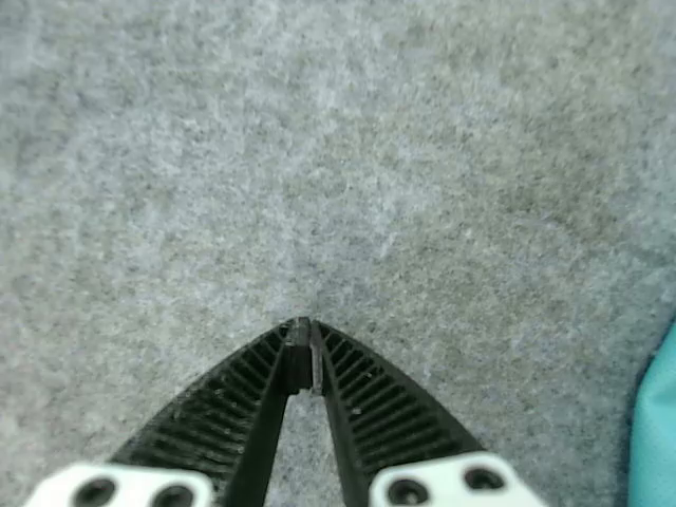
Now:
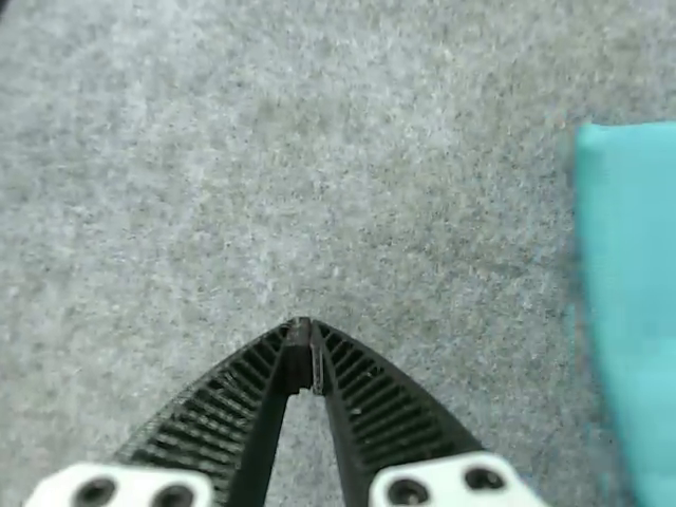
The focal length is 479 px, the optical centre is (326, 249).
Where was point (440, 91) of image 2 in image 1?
[621, 37]
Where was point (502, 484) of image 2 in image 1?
on the gripper
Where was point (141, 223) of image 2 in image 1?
[256, 149]
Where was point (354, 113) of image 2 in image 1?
[517, 50]
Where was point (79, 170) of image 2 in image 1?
[194, 77]
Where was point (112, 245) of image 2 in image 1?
[222, 170]
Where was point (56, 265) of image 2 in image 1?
[159, 184]
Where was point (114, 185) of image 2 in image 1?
[231, 100]
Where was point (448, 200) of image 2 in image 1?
[605, 168]
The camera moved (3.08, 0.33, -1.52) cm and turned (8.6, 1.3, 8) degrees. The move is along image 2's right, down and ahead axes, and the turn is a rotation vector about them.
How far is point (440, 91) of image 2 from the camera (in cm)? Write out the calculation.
Same point in image 1: (621, 37)
Lens distortion: small
Corrected for the turn = (621, 37) rotated by (-8.6, -1.3, -8) degrees = (565, 85)
Parallax in x = 565 - 440 = 125 px
Pixels from centre = 565 - 326 = 239 px
Depth = (focal length * move right - pixels from centre * move ahead) / parallax = (479 * 3.08 - 239 * (-1.52)) / 125 = (1475.32 - (-363.28)) / 125 = 1838.6 / 125 = 14.7 cm
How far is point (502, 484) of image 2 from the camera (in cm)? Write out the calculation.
Same point in image 1: it moves with the camera, so can't triangulate
Depth by eye ≈ 7.3 cm
